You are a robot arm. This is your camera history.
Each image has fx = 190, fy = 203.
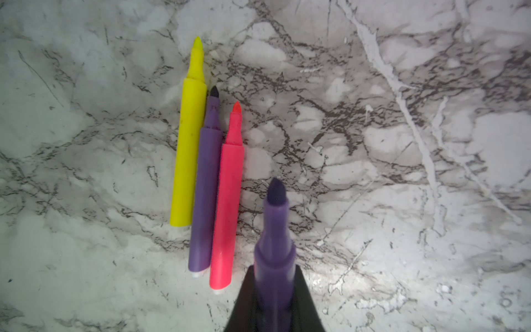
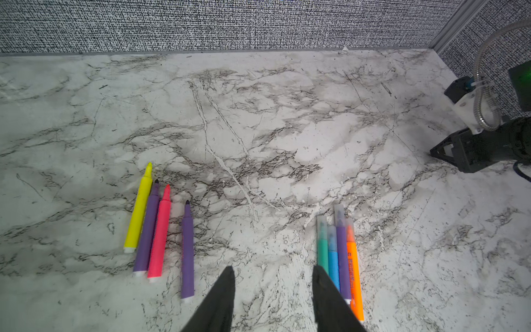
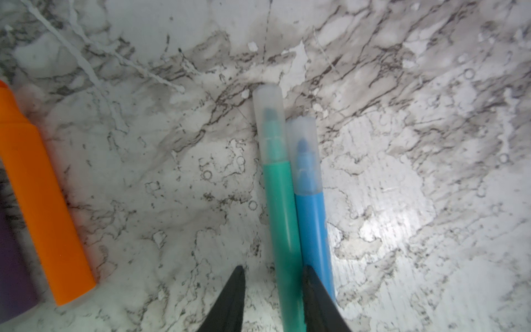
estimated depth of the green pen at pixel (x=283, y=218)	9.5 cm
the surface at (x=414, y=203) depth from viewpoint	10.4 cm
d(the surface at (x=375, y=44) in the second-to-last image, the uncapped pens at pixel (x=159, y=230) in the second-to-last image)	73.4 cm
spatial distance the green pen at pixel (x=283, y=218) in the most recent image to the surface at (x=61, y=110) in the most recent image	13.8 cm
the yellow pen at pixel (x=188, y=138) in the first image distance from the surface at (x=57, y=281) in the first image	19.4 cm
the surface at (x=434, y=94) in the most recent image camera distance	10.0 cm
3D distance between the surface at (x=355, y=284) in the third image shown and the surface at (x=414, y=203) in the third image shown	5.5 cm
